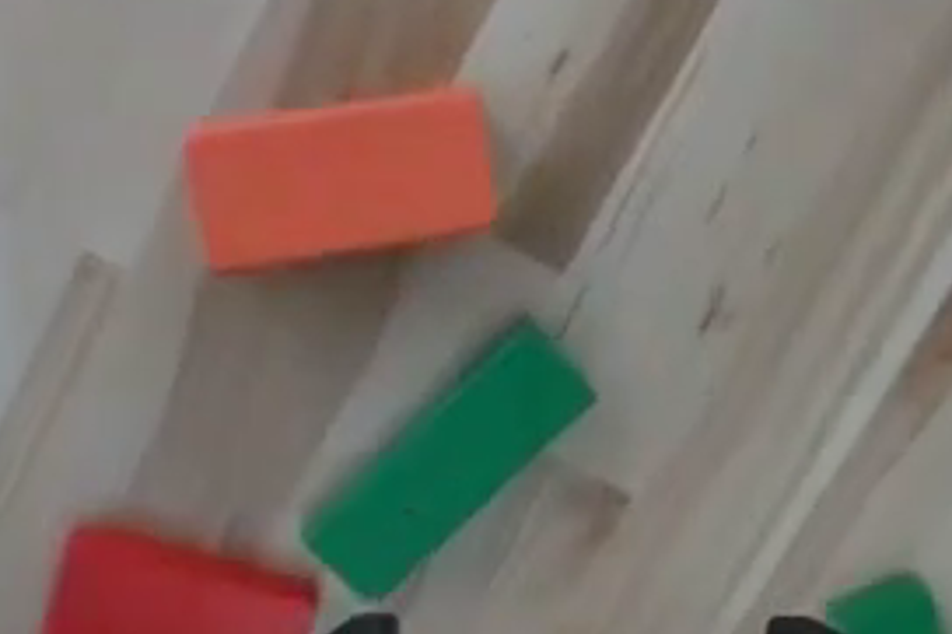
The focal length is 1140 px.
Question: If sunlight bounced off a mirror at the green bar at pixel [449, 457] and landed on the deep red bar at pixel [180, 607], which way in the frame would the reflected light travel, left or right?
Answer: Left.

Question: Would the deep red bar at pixel [180, 607] appear on the left or right if this photo were shown unmirrored?
Answer: Left.

